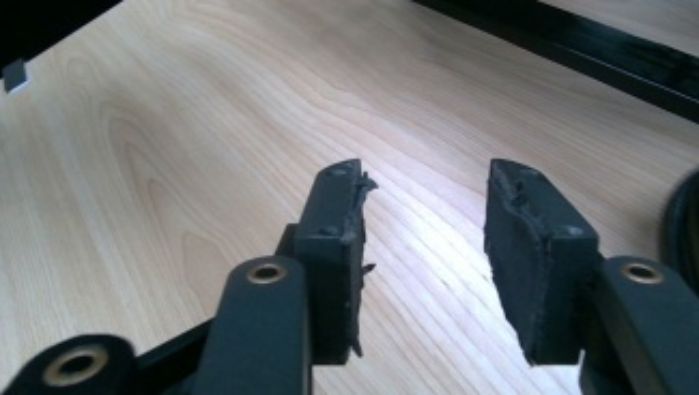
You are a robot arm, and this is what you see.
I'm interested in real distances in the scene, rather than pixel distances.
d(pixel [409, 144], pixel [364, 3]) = 15 cm
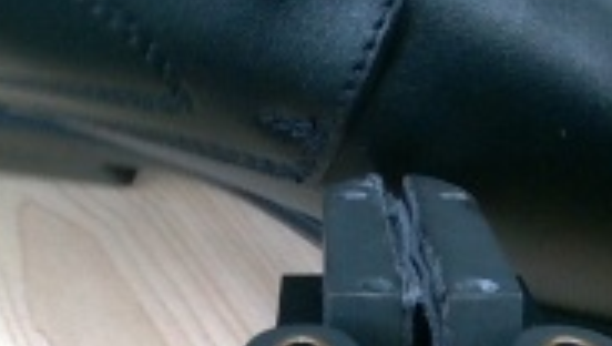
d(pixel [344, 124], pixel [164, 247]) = 8 cm
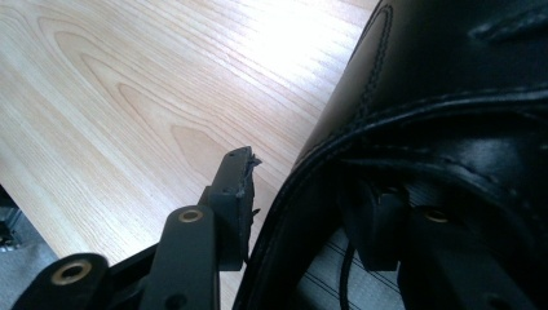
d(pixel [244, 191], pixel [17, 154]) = 25 cm
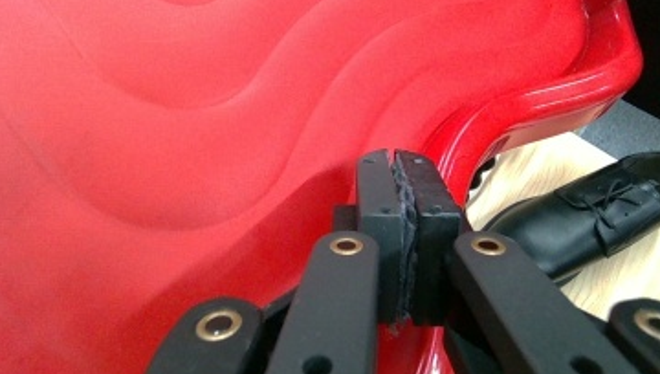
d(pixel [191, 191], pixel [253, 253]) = 2 cm
